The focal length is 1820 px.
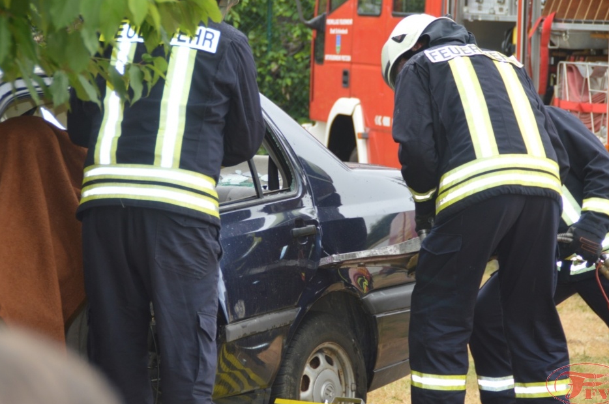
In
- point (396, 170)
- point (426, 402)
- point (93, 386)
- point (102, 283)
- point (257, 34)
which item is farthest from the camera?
point (257, 34)

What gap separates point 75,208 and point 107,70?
83.3 inches

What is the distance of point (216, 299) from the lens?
18.9 feet

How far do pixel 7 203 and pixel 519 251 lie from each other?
1996 millimetres

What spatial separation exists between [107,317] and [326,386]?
1.87 m

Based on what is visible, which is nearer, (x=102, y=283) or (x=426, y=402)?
(x=102, y=283)

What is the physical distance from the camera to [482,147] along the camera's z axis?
658cm

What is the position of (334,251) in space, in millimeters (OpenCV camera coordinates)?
(117, 197, 7208)

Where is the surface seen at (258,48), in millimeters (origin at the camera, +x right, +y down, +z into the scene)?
(-564, -1884, 22337)

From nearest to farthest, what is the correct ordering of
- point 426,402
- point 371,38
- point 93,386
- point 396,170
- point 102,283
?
point 93,386 → point 102,283 → point 426,402 → point 396,170 → point 371,38

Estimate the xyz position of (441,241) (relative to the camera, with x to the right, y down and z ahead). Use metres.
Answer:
(0.50, 0.15, 6.73)

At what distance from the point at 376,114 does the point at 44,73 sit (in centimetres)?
1205

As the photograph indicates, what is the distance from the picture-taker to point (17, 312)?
18.3 ft

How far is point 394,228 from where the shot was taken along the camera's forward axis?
7.88m

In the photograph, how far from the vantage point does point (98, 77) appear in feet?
17.9

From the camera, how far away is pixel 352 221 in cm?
747

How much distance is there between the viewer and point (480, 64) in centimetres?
687

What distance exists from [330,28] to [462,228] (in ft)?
35.3

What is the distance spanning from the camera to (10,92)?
5599 millimetres

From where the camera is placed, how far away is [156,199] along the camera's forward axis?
5480 mm

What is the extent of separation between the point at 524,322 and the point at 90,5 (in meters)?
4.07

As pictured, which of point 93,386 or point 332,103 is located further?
point 332,103
